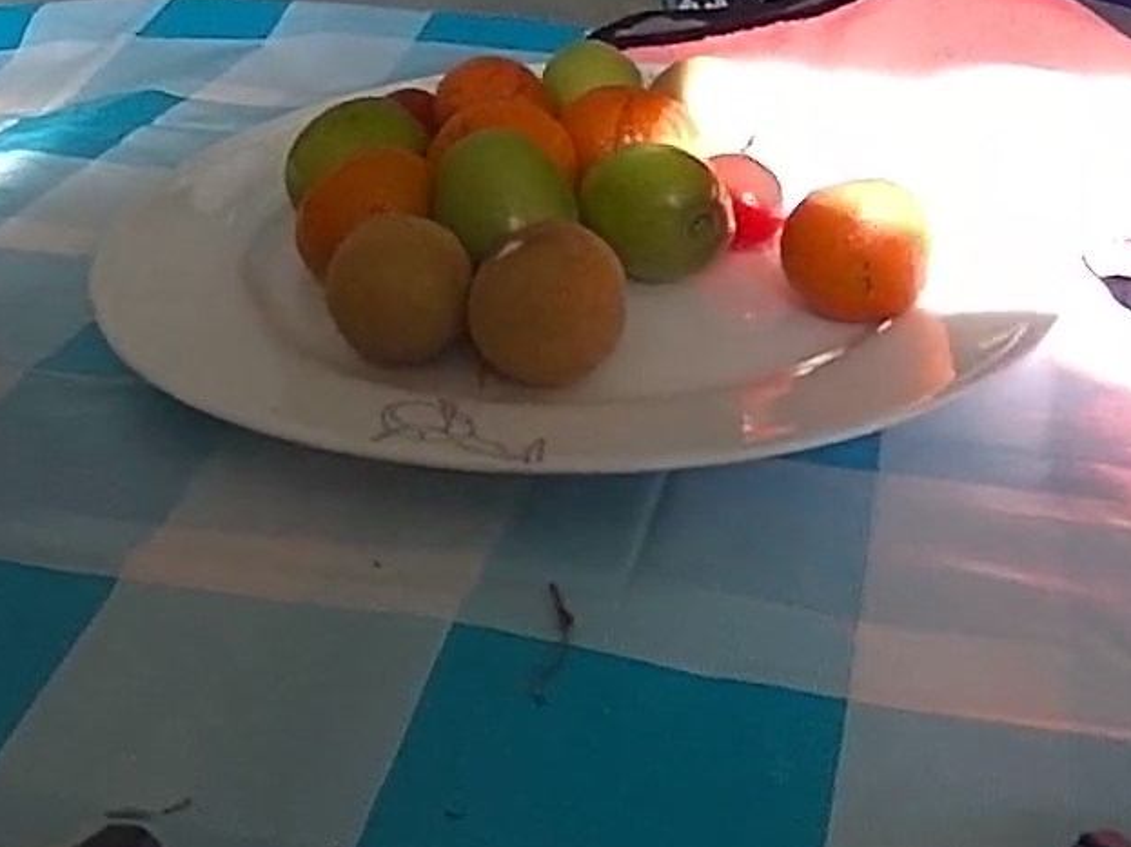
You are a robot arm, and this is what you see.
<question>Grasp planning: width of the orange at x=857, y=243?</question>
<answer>2.8 centimeters or so.</answer>
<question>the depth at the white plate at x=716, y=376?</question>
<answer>Its depth is about 24.0 centimeters.</answer>
